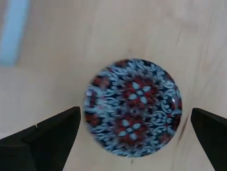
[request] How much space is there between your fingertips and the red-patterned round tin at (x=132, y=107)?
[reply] I estimate 1.7 cm.
